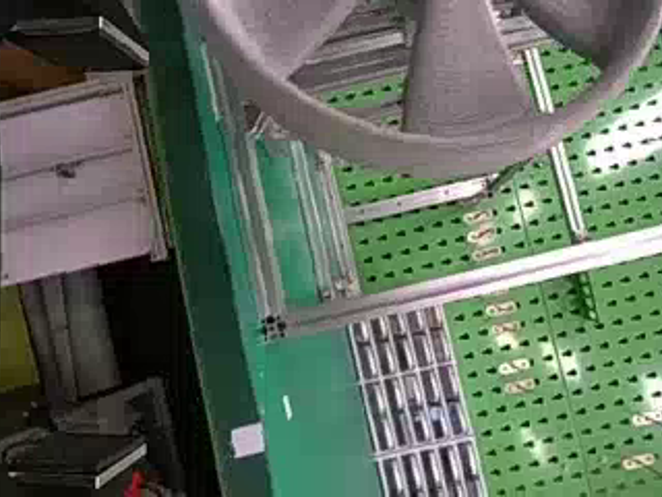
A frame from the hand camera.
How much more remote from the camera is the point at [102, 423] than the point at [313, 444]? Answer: 49.0 cm.
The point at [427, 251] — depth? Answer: 116.6 cm.
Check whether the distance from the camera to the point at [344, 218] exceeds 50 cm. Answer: Yes.
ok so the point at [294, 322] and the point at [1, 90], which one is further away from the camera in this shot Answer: The point at [1, 90].
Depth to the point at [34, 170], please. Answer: 91.2 cm.
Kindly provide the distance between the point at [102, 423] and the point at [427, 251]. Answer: 82.1 cm.
